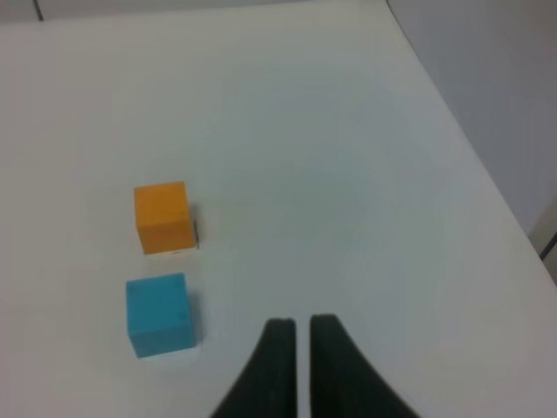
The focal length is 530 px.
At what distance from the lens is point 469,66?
52.0cm

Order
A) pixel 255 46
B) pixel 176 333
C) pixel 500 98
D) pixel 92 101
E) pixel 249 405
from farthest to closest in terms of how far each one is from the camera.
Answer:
pixel 255 46 → pixel 92 101 → pixel 500 98 → pixel 176 333 → pixel 249 405

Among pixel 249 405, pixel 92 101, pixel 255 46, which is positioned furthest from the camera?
pixel 255 46

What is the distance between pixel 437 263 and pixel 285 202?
0.464 ft

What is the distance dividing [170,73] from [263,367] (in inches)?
21.53

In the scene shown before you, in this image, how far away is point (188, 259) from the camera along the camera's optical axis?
43.6 centimetres

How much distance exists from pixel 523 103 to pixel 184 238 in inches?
11.85

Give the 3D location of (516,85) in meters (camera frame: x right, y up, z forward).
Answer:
(0.198, 0.104, 0.450)

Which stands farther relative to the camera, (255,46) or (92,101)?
(255,46)

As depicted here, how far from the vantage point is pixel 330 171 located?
0.507 meters

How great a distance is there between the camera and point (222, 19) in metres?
0.670

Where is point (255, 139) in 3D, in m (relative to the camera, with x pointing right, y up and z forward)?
(-0.025, 0.070, 0.531)

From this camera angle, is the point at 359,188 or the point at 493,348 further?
the point at 359,188

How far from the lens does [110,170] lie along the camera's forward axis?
49.6cm

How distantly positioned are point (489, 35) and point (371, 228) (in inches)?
8.01

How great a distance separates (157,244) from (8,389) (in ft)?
0.470

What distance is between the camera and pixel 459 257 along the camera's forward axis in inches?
17.65

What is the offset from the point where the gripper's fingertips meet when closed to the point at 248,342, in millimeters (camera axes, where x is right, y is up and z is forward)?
(-26, -68, 272)

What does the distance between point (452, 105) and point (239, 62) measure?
9.50 inches

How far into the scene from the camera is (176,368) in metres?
0.377

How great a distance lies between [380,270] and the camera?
437 mm

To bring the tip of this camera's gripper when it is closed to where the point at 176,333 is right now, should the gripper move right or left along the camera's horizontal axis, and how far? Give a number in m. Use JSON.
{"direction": "left", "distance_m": 0.074}

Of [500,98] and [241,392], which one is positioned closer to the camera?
[241,392]

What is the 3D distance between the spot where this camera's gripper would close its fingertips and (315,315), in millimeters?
293

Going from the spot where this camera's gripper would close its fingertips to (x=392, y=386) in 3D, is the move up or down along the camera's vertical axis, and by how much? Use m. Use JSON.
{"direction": "down", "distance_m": 0.094}

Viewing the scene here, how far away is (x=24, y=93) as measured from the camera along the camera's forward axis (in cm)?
56.1

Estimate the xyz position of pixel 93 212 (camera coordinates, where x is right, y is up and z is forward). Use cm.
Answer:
(-16.3, -0.2, 46.4)
